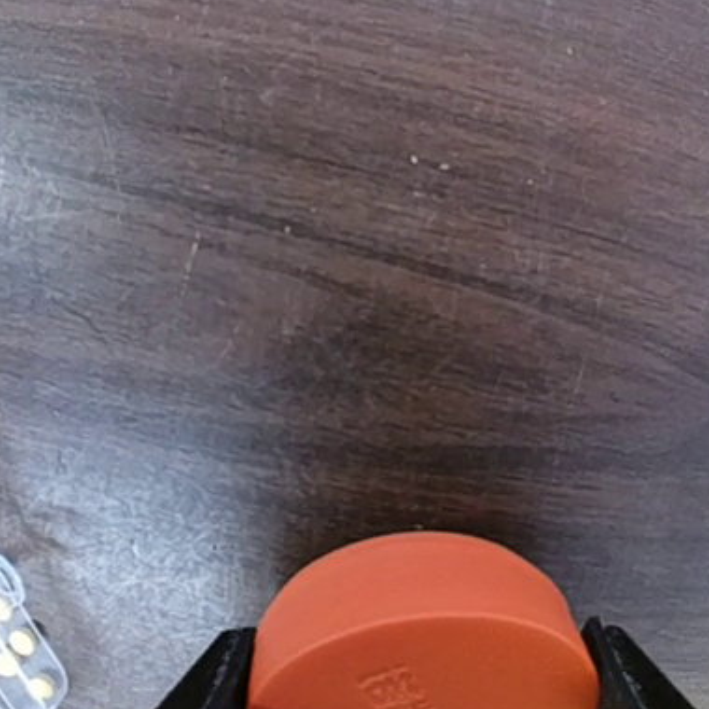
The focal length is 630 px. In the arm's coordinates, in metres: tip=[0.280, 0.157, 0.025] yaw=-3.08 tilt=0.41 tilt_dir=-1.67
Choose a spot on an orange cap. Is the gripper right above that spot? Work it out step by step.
Orange cap: at (417, 653)
Where the gripper would land: (422, 662)
Gap right in the image: about -0.002 m
Gap up in the image: about 0.015 m
Image right, in the arm's axes = (cos(yaw), sin(yaw)) = (cos(-3.08), sin(-3.08)) = (-0.998, -0.062)
Image up, in the arm's axes = (-sin(yaw), cos(yaw)) = (0.062, -0.998)
Move = gap right * image right + gap up * image up = -0.002 * (-0.998, -0.062) + 0.015 * (0.062, -0.998) = (0.003, -0.015) m
Goal = tip + move = (0.280, 0.157) + (0.003, -0.015) = (0.283, 0.142) m
Length of the move = sqrt(0.003^2 + (-0.015)^2) = 0.015 m
Lined up (within 0.02 m)? 0.015 < 0.02, so yes
